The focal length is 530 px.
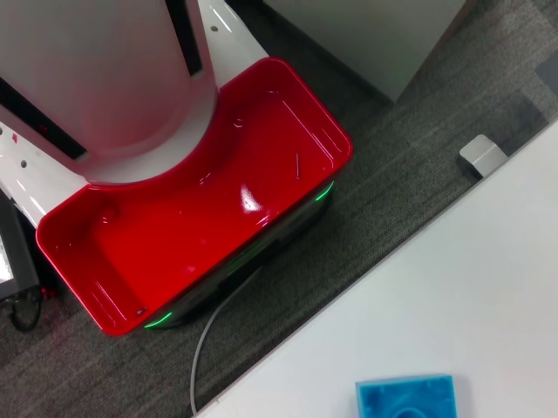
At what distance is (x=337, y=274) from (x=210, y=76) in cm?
43.7

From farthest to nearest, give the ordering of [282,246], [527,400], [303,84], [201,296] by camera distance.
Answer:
[282,246] > [201,296] > [303,84] > [527,400]

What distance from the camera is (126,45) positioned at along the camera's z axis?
42.6cm

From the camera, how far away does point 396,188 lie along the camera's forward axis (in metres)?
0.930

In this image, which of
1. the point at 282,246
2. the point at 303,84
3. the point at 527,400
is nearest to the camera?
the point at 527,400

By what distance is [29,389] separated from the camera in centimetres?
86.0

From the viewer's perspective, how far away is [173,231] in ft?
2.208

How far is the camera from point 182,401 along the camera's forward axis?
0.858 metres

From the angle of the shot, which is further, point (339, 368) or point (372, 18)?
point (372, 18)

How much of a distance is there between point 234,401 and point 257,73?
0.535 metres

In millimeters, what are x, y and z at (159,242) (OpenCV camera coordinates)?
(-159, 39, 670)

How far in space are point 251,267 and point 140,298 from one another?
0.706 feet

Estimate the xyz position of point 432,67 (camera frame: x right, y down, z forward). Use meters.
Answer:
(0.270, -0.265, 0.974)

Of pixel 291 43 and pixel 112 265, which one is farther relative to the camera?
pixel 291 43

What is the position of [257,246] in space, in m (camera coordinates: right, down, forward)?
(-0.035, 0.045, 0.697)

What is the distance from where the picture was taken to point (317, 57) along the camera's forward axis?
0.978 metres

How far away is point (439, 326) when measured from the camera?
0.613ft

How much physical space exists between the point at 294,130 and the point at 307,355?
0.541 meters

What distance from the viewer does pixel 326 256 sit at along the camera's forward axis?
2.965 ft

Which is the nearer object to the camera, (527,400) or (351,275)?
(527,400)

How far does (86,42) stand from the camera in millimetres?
393

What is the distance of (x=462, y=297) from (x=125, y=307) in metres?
0.512

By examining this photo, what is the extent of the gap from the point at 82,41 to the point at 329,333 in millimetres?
310
